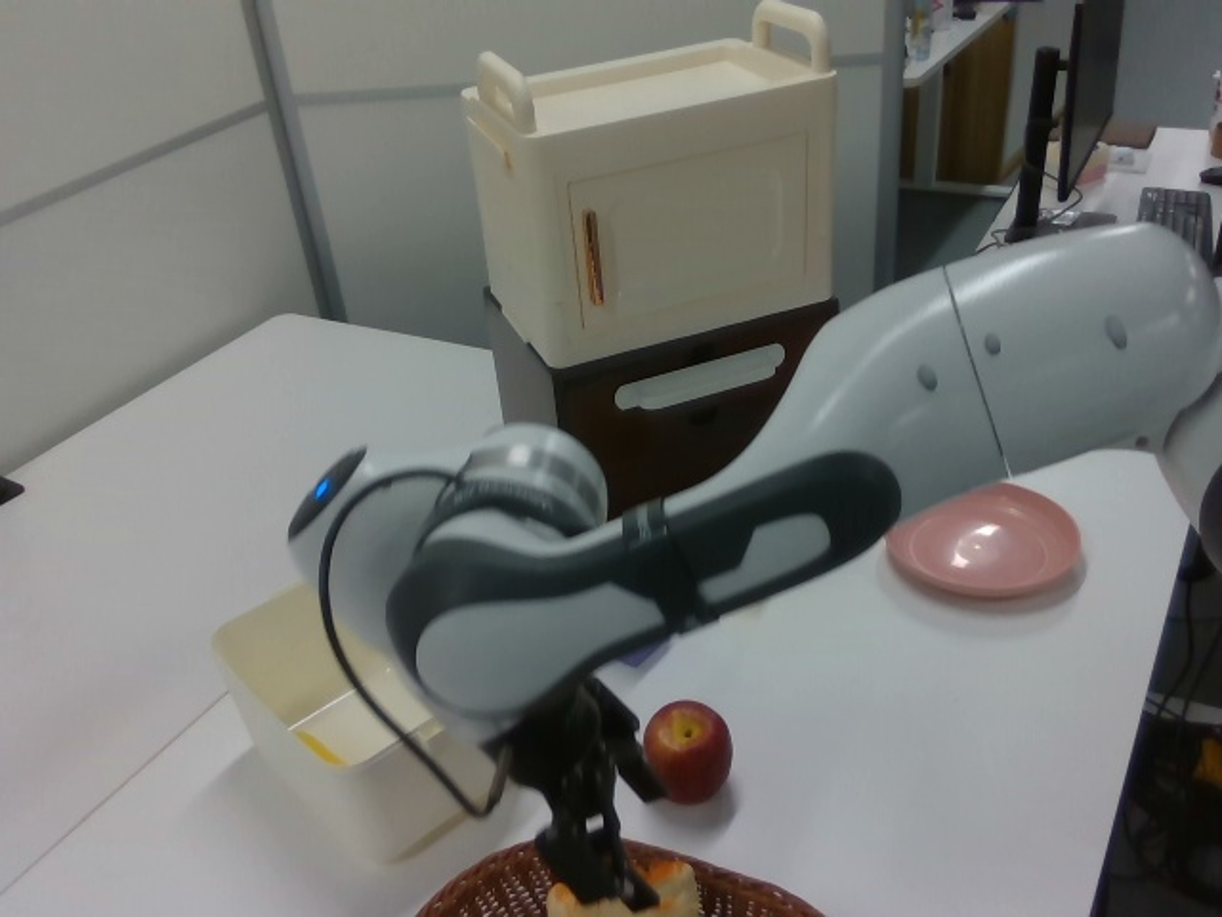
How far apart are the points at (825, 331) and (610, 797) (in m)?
0.347
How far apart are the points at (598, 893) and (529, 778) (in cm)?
8.2
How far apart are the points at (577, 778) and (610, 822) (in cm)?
3.5
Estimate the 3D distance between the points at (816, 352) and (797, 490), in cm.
8.3
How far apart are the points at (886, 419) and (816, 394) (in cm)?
3.5
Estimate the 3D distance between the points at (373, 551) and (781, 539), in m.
0.237
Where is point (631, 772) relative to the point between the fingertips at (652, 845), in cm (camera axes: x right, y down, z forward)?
-1.4, -4.3, 2.6
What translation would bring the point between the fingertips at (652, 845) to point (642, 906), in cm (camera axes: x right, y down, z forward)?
-0.8, 2.2, -5.3
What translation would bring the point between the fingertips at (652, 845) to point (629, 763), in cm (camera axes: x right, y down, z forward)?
-1.6, -5.1, 2.2
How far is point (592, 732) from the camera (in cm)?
73.4
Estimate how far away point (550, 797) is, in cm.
73.4
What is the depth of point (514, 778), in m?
0.735
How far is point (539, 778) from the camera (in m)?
0.726
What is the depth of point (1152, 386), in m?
0.523
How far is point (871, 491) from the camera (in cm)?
53.0
